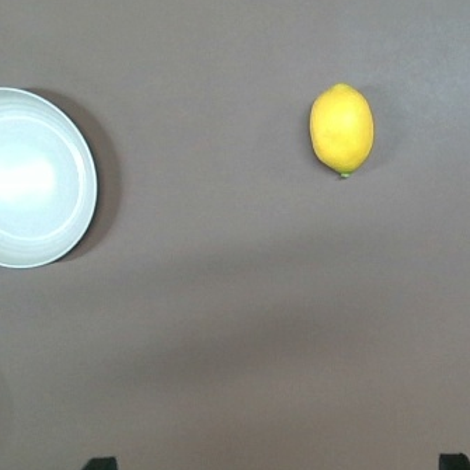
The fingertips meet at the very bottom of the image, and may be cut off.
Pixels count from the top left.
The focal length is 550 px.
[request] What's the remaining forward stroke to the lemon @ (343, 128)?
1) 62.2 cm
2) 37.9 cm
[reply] 2
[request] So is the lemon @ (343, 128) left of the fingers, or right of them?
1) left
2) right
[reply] 2
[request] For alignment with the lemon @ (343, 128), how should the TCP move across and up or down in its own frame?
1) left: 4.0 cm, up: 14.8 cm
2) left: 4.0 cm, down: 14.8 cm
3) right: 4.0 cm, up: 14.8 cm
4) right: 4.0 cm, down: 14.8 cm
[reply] 3
